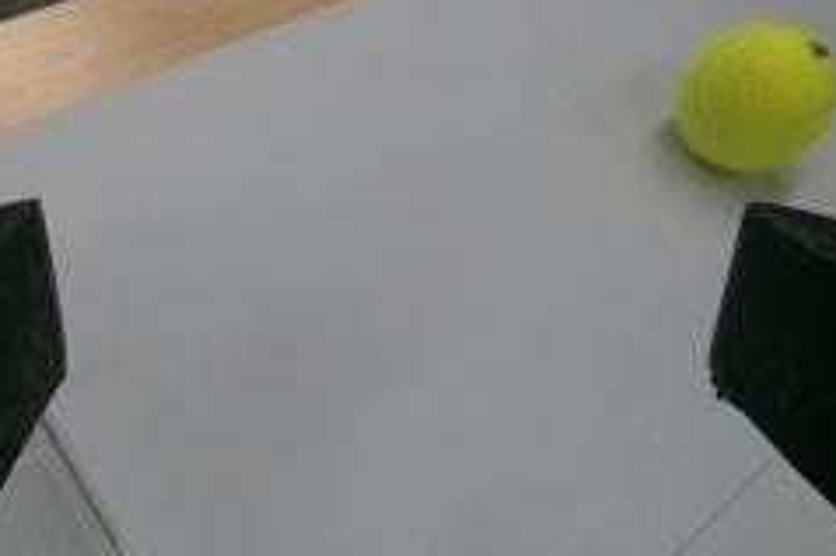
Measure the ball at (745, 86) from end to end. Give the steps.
Actual span ≈ 6.4 cm
Edges: (703, 44), (807, 148)
Span in the image = sqrt((807 - 703)^2 + (148 - 44)^2) = 147 px
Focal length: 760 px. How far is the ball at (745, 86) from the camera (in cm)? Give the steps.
Depth = focal length * actual span / span in the image = 760 * 6.4 / 147 = 33.1 cm
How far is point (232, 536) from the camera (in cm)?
23.9
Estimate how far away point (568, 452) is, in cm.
26.9
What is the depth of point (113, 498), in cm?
24.3
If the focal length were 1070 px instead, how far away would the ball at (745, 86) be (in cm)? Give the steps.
Depth = focal length * actual span / span in the image = 1070 * 6.4 / 147 = 46.6 cm
